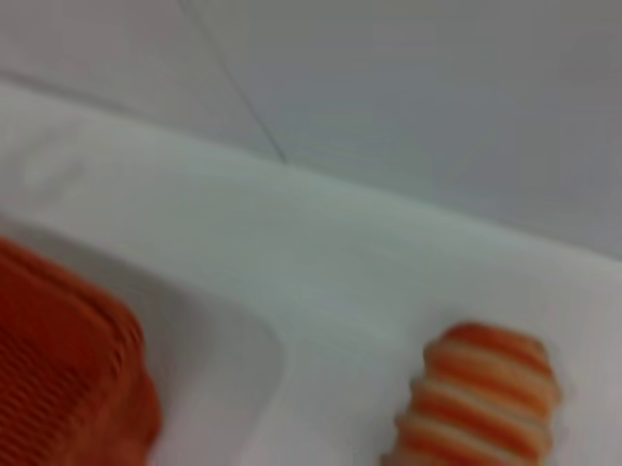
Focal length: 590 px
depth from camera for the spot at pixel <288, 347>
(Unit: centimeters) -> The spot at pixel <288, 347> sits about 35.4 centimetres away.
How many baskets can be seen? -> One basket.
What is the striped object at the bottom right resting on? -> It is resting on a white surface.
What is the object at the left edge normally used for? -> It is normally used for holding or carrying things.
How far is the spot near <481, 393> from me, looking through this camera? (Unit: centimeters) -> The camera is 27.4 centimetres from the spot near <481, 393>.
